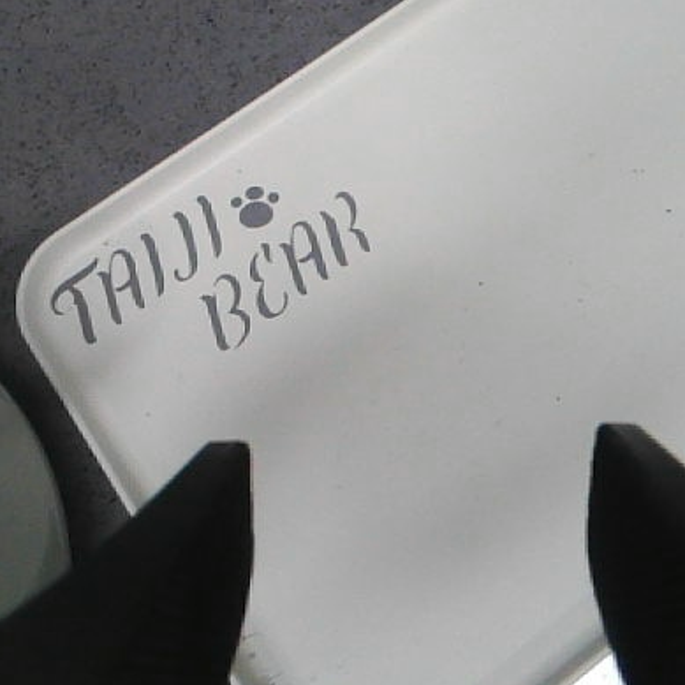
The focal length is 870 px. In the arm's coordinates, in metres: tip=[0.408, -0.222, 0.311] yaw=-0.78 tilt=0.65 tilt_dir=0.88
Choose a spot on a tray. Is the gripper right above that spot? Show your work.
Tray: at (631, 171)
Where the gripper would land: (440, 500)
Error right in the image ≈ 0.083 m
Error up in the image ≈ 0.138 m
Image right, in the arm's axes = (cos(yaw), sin(yaw)) = (cos(-0.78), sin(-0.78)) = (0.711, -0.703)
Image up, in the arm's axes = (-sin(yaw), cos(yaw)) = (0.703, 0.711)
Move = error right × image right + error up × image up = 0.083 × (0.711, -0.703) + 0.138 × (0.703, 0.711) = (0.156, 0.040) m
New position = tip + move = (0.408, -0.222) + (0.156, 0.040) = (0.564, -0.182) m
Distance to move = √(0.156² + 0.040²) = 0.161 m
Lined up (within 0.02 m)? 0.161 ≥ 0.02, so no
